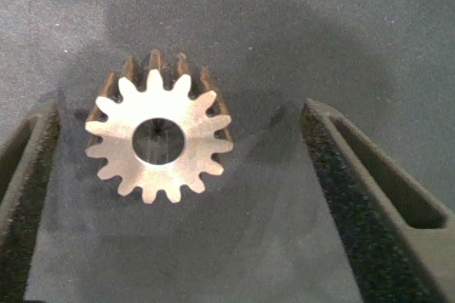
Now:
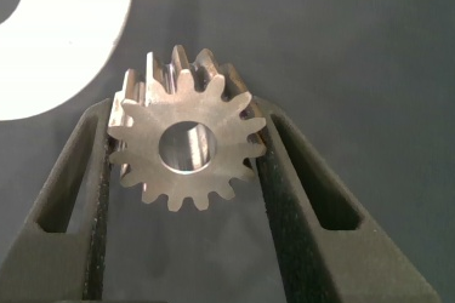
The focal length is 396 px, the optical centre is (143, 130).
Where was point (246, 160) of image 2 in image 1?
on the gripper
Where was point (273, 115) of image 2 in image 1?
on the gripper
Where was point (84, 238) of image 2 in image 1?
on the gripper
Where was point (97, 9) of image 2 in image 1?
out of view
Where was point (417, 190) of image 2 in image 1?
out of view
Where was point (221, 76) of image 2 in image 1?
moved
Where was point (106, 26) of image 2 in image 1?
out of view
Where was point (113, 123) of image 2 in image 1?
moved
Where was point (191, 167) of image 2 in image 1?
moved
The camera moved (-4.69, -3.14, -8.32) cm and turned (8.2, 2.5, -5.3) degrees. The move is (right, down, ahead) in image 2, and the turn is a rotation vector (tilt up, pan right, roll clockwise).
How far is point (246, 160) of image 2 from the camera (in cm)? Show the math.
Same point in image 1: it moves with the camera, so can't triangulate
Estimated depth ≈ 10.7 cm
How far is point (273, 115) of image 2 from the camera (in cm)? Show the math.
Same point in image 1: it moves with the camera, so can't triangulate
Estimated depth ≈ 10.5 cm
